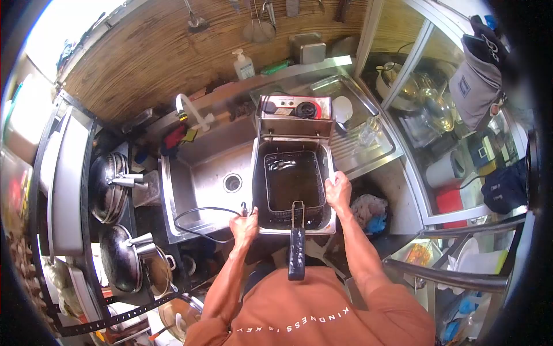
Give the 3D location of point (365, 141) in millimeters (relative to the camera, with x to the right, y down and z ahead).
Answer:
(429, -131, 693)

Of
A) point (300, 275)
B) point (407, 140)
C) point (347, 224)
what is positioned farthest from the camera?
point (407, 140)

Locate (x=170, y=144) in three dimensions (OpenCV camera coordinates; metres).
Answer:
(-0.525, -0.142, 0.832)

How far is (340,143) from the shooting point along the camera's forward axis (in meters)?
0.75

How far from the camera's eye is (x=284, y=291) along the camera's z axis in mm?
333

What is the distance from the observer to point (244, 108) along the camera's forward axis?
2.679ft

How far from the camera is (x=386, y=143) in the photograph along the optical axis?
71.1 centimetres

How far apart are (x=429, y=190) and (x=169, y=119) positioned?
56.05 inches

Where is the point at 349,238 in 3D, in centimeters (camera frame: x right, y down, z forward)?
(22.2, 18.4, 42.5)

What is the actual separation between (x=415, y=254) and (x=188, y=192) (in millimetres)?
1262

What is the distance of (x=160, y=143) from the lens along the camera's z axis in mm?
826

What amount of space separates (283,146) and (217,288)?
493mm

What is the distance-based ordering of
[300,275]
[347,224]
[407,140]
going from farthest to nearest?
1. [407,140]
2. [347,224]
3. [300,275]

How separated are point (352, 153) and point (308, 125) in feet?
0.98

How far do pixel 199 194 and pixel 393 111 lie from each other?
1236mm

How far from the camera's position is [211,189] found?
1013 mm

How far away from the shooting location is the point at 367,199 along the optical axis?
115.1 cm

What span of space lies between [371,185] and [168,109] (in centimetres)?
141.3

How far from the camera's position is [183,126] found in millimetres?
831

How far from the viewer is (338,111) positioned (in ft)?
2.41

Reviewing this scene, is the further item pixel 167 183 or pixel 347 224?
pixel 167 183

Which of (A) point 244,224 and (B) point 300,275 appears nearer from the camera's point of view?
(B) point 300,275

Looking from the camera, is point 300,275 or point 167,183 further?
point 167,183
